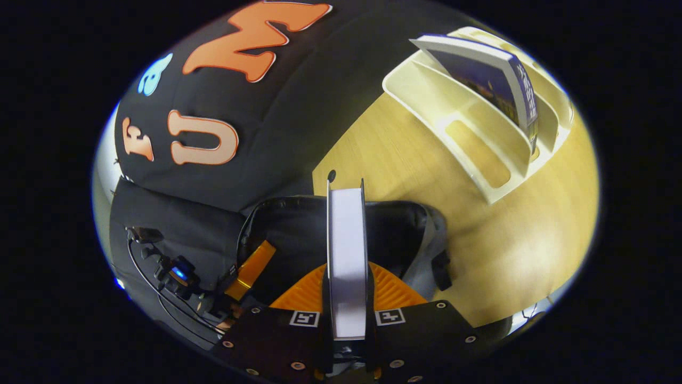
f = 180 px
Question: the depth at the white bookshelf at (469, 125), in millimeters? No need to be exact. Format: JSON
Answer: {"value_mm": 252}

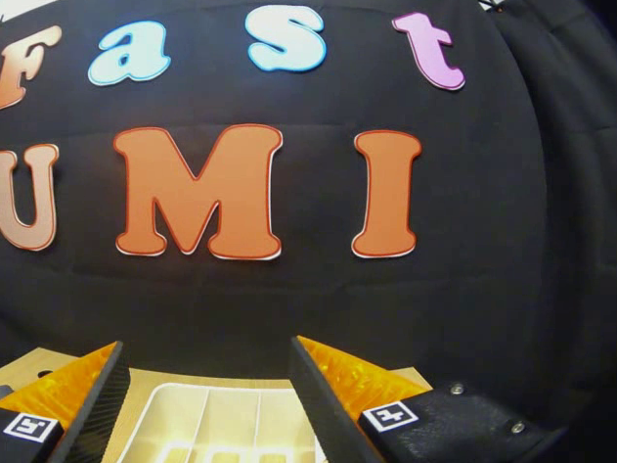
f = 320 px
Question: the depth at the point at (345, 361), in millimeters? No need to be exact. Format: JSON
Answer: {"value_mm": 130}

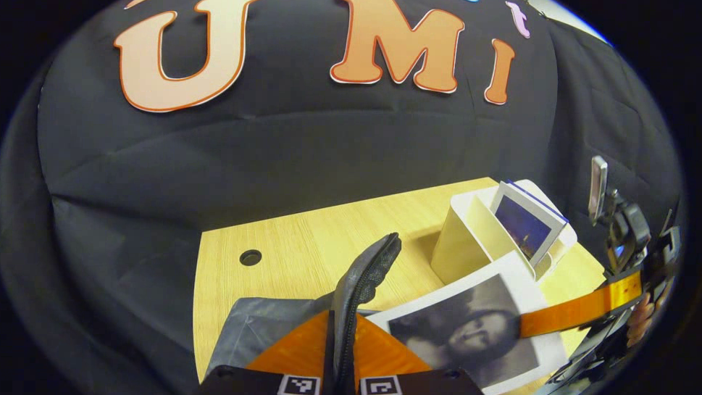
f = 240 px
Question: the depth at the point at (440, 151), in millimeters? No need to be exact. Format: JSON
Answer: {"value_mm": 729}

